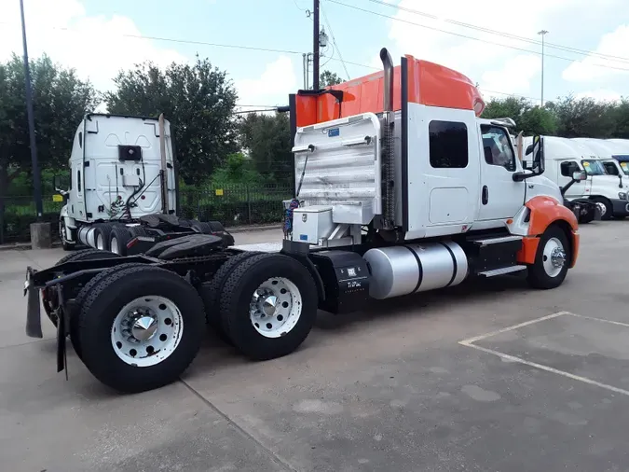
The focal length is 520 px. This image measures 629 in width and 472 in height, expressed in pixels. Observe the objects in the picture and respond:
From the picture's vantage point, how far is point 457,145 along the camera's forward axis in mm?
6930

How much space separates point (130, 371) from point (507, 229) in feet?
19.8

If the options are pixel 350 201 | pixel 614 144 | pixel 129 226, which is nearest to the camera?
pixel 350 201

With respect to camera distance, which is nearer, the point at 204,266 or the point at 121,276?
the point at 121,276

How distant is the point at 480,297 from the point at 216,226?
552cm

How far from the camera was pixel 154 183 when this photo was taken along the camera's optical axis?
1249cm

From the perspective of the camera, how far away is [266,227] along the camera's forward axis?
2000 cm

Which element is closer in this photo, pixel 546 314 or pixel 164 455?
pixel 164 455

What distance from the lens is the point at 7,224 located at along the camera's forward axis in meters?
15.7

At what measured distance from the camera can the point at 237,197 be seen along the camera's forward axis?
20.0 m

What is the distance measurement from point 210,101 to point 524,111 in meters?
23.8

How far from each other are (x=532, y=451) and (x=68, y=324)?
365 centimetres

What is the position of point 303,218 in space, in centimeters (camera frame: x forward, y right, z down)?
(685, -15, -23)

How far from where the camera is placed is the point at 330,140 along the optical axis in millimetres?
7109

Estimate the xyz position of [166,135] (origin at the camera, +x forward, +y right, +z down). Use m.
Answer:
(12.54, -3.60, -2.43)

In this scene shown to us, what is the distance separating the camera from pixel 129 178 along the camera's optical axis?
12.1m

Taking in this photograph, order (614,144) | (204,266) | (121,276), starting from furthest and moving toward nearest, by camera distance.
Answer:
(614,144) → (204,266) → (121,276)

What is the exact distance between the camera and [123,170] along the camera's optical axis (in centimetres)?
1205

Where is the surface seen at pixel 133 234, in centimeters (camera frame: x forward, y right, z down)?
(952, -333, -3)

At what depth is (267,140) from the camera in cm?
3369

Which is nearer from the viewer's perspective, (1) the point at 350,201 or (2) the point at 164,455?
(2) the point at 164,455

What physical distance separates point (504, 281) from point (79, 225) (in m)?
10.1

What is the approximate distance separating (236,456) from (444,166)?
470 cm
